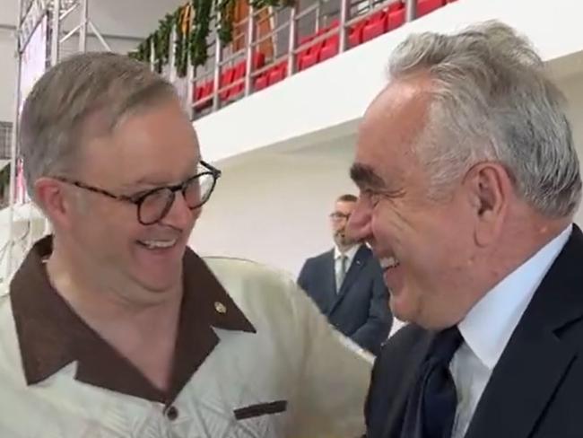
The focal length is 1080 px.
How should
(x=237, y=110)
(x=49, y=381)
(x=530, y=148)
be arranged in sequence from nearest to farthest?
(x=530, y=148) < (x=49, y=381) < (x=237, y=110)

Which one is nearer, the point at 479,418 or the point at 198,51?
the point at 479,418

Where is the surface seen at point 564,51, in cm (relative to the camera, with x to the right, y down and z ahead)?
(95, -58, 375)

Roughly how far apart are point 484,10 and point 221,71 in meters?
6.09

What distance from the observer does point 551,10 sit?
383 cm

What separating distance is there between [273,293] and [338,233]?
3106 mm

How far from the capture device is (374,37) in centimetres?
592

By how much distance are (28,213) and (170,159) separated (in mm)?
10977

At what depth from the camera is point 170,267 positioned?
5.18 feet

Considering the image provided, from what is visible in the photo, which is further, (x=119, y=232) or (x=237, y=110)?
(x=237, y=110)

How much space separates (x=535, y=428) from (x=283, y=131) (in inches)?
224

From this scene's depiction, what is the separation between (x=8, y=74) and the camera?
56.6ft

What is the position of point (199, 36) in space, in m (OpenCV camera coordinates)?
(-0.73, -1.45, 8.52)

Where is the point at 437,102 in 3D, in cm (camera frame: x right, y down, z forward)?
(19, -15, 138)

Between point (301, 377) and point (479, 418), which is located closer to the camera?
point (479, 418)

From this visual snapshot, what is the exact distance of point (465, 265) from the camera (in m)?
1.39

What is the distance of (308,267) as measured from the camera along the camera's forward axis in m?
5.09

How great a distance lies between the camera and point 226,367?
1.74 meters

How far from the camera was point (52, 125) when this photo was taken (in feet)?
5.05

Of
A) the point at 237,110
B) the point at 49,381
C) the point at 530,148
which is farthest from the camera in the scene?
the point at 237,110

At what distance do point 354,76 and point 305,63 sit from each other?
5.75ft

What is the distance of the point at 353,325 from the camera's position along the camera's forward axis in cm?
451

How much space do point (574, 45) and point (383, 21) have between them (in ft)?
7.56
